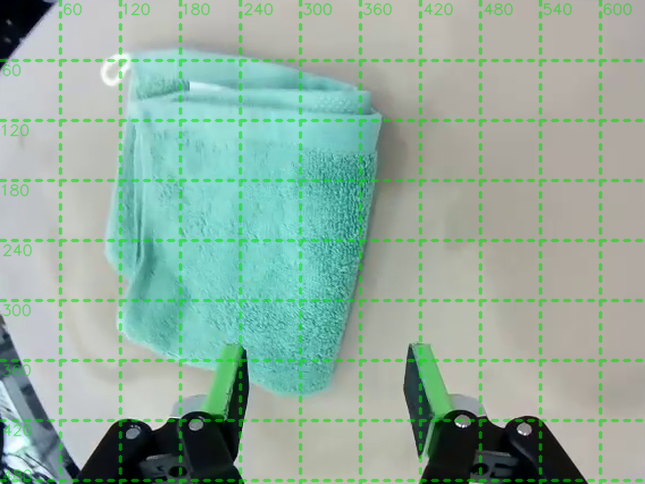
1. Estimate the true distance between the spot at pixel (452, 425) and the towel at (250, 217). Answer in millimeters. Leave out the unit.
166
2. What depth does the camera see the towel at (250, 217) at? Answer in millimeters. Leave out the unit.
230
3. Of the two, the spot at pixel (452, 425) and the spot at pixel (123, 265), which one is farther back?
spot at pixel (123, 265)
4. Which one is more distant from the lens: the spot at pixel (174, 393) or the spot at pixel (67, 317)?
spot at pixel (67, 317)
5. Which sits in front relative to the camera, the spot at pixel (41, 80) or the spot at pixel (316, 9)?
spot at pixel (316, 9)
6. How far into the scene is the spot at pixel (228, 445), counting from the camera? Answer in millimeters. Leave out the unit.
100
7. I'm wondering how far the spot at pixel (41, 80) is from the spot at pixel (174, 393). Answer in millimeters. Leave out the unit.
337
